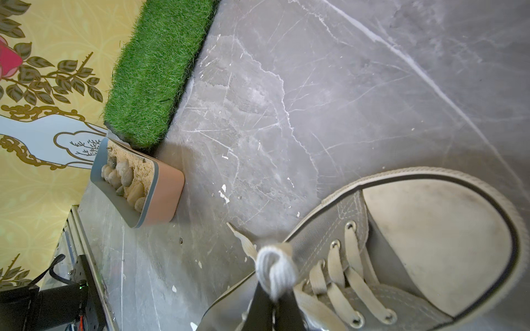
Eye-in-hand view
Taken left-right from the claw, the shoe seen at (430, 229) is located 8 centimetres to the right.
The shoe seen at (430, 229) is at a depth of 10 centimetres.
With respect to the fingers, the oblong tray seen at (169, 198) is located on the left.
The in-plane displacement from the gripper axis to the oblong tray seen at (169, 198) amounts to 15 centimetres to the left and 7 centimetres down.
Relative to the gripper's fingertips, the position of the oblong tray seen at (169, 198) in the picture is higher.
